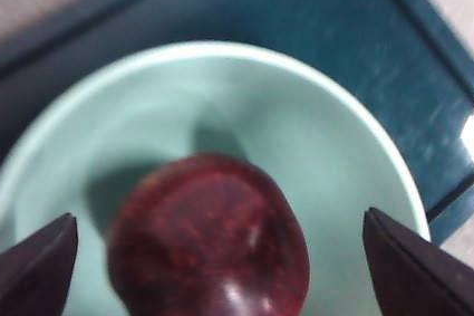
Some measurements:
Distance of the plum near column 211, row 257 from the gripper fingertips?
Estimated at 15 mm.
